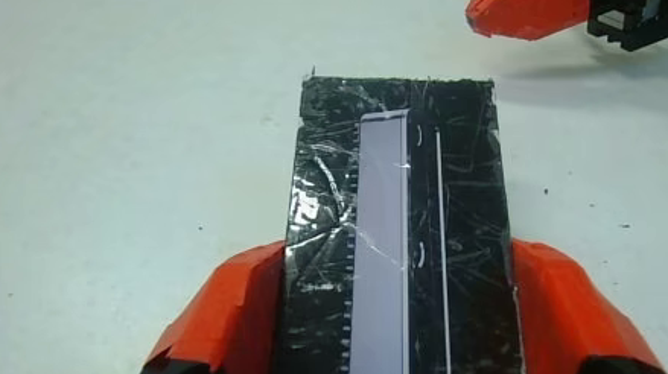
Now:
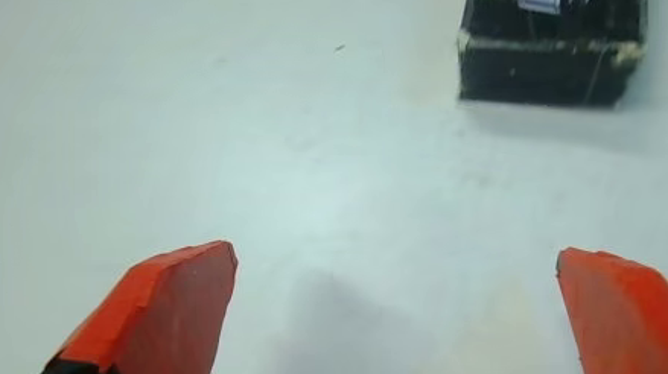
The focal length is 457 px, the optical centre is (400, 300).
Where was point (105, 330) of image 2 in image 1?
on the gripper
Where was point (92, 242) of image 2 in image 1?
out of view
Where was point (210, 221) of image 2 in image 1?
out of view
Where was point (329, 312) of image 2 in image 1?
out of view
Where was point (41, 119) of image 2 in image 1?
out of view
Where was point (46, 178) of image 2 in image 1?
out of view
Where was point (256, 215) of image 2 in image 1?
out of view
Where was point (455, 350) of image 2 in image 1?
out of view
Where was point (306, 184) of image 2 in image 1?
out of view
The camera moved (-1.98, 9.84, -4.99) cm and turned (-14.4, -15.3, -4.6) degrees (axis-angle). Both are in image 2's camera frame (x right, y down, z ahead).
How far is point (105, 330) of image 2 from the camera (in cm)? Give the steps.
Same point in image 1: it moves with the camera, so can't triangulate
Estimated depth ≈ 7.7 cm
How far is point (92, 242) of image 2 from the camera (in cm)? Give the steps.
Same point in image 1: out of view, so can't triangulate
Estimated depth ≈ 15.6 cm
